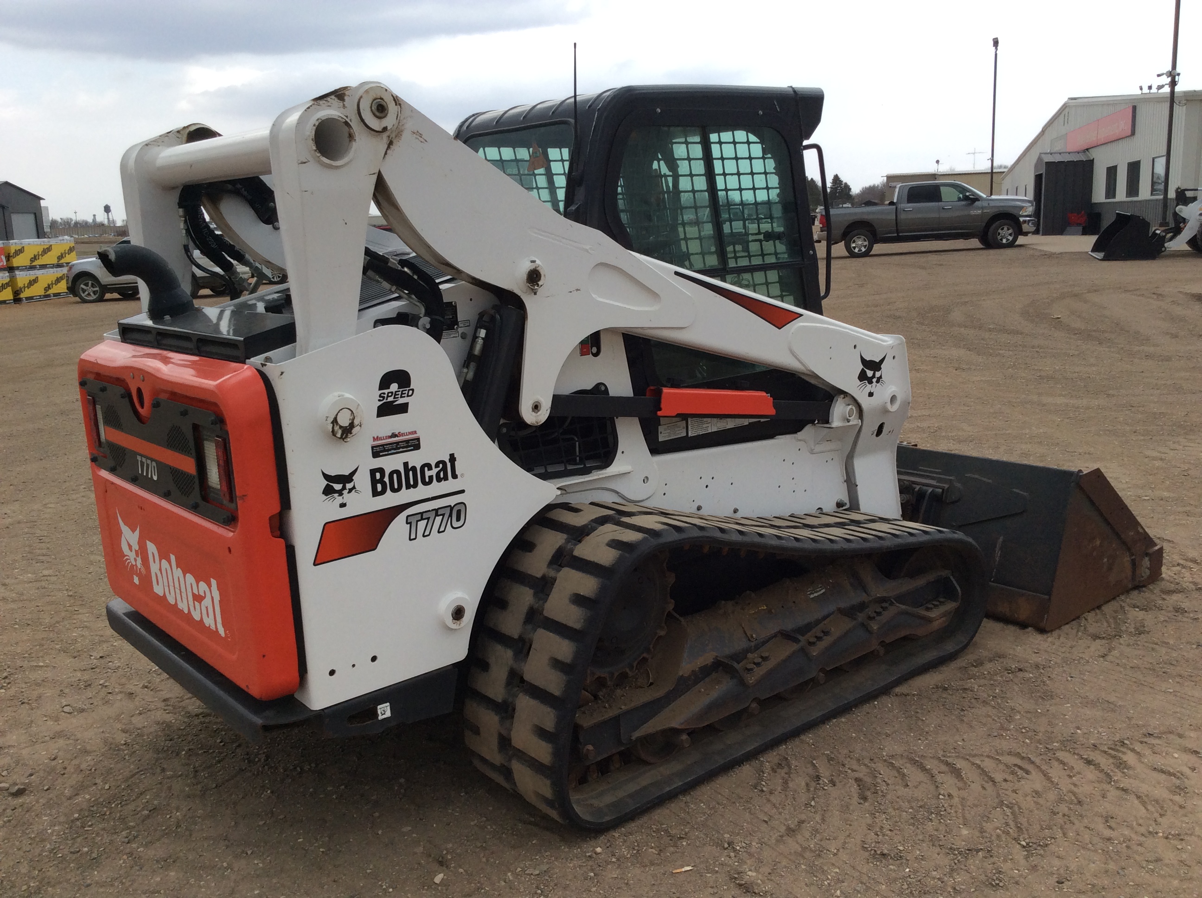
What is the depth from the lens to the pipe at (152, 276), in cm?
353.6
